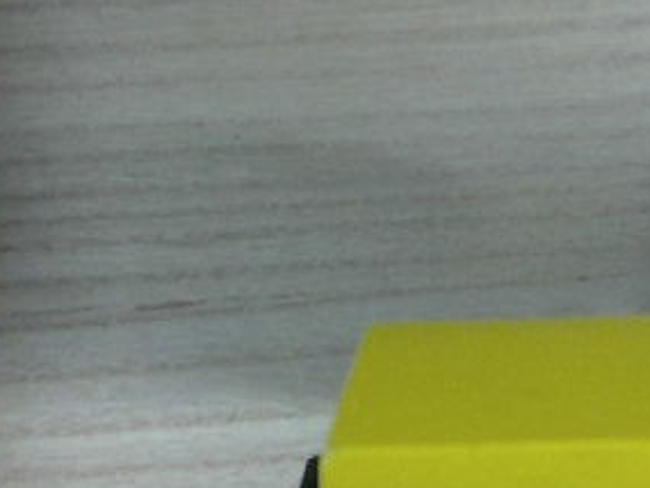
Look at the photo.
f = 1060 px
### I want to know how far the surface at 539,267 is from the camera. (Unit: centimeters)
about 23.1 centimeters

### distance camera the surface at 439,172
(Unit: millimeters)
about 229 millimeters

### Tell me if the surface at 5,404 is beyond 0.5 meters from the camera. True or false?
false

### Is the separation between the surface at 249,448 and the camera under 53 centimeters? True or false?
true

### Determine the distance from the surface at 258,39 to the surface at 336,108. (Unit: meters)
about 0.022 meters

